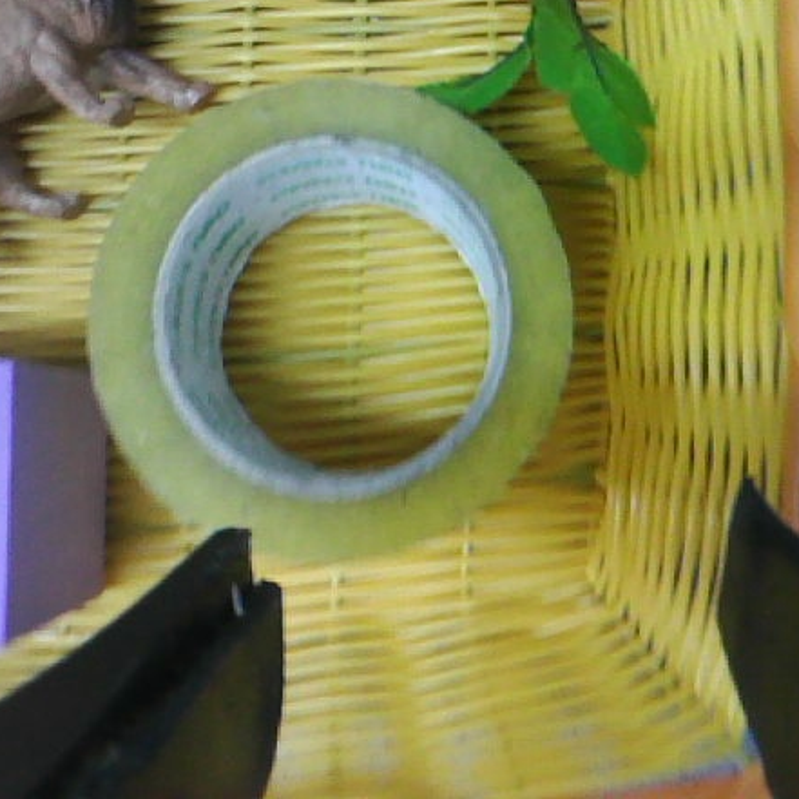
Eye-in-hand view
### Quick one: lateral offset from the jaws to the yellow tape roll at [272, 156]? Answer in a sentence.
The lateral offset of the yellow tape roll at [272, 156] from the gripper fingertips is 53 mm to the left.

### Which side would I find the yellow basket at [533, 653] on relative to my fingers, left or right? Answer in a sentence.
Horizontally, the yellow basket at [533, 653] is offset from the gripper to the right.

### Along the gripper frame's vertical axis, how far is the yellow basket at [533, 653] from where the gripper points? Answer in a sentence.
Seen from the wrist camera, the yellow basket at [533, 653] sits off the gripper axis vertically, at 88 mm down.

### I need the approach-axis distance from the fingertips to the yellow tape roll at [272, 156]. Answer in a sentence.
The yellow tape roll at [272, 156] lies ahead of the gripper tips, along the gripper axis, by 119 mm.

